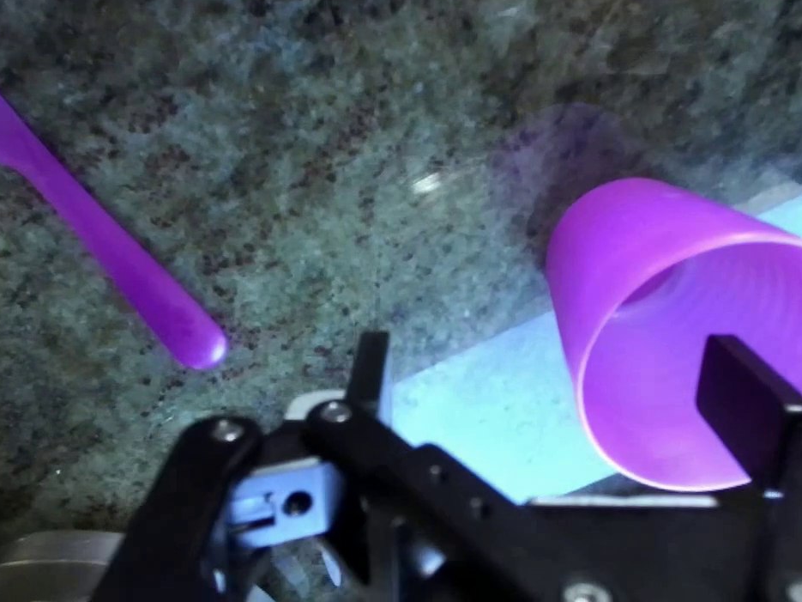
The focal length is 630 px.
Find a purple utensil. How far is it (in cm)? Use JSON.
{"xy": [87, 221], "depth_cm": 21.7}
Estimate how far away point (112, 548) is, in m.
0.266
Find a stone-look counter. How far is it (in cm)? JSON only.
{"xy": [352, 155], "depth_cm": 21.4}
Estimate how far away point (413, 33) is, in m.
0.198
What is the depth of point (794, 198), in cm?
22.9
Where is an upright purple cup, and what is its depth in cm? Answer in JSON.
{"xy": [618, 258], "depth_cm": 16.4}
